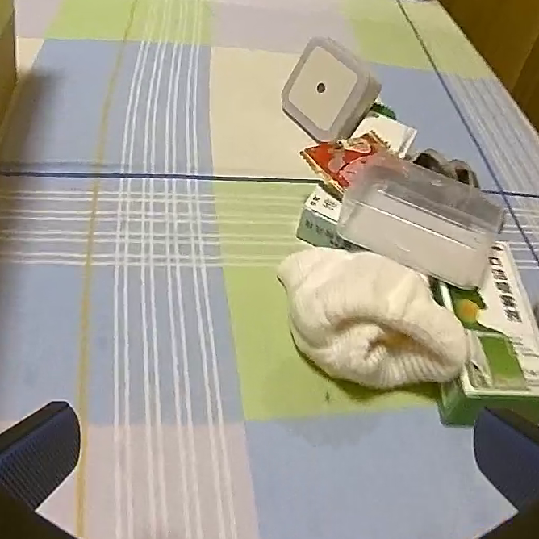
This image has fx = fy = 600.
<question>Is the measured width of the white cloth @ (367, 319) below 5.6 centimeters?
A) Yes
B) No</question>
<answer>B) No</answer>
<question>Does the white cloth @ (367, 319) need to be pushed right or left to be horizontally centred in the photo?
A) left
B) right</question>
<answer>A) left</answer>
